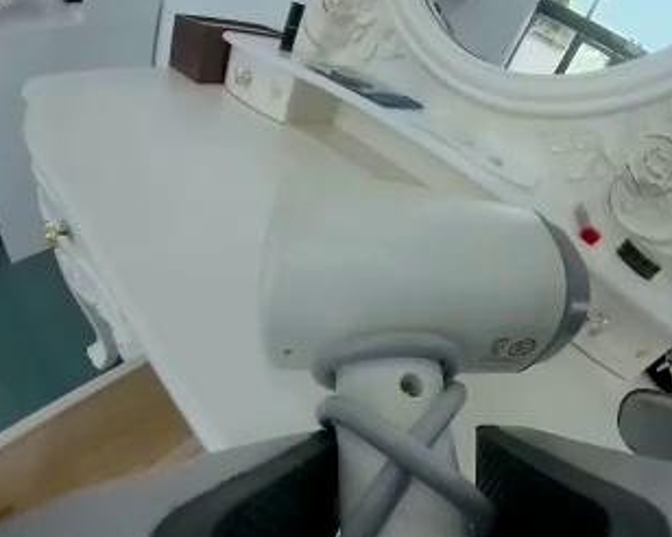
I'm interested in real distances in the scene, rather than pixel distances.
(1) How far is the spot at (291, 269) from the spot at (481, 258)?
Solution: Straight-line distance, the spot at (291, 269) to the spot at (481, 258): 6.2 cm.
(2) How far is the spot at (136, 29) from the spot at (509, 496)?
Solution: Straight-line distance, the spot at (136, 29) to the spot at (509, 496): 130.1 cm.
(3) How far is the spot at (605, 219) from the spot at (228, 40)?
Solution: Straight-line distance, the spot at (605, 219) to the spot at (228, 40): 59.4 cm.
